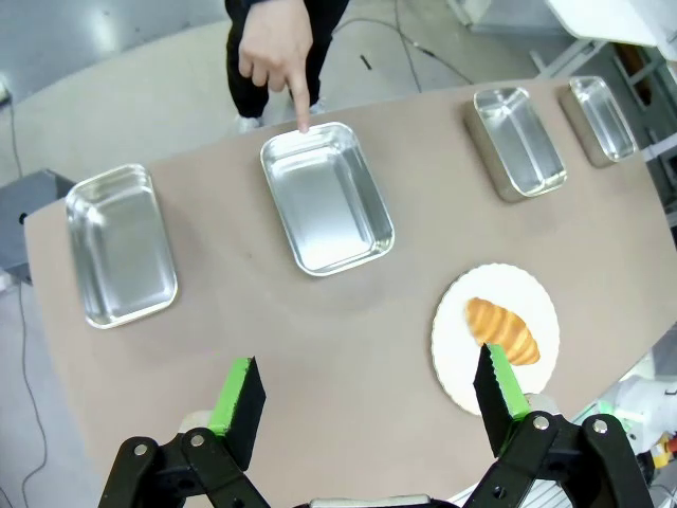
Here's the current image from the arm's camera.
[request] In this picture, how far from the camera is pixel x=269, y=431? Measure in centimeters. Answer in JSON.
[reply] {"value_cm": 46.1}
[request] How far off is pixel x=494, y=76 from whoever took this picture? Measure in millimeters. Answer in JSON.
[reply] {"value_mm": 1749}
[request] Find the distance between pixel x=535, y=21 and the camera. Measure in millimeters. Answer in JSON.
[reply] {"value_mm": 1875}
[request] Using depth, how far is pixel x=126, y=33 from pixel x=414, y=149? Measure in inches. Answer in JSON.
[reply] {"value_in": 75.1}
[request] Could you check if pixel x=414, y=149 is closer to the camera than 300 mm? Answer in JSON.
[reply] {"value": false}
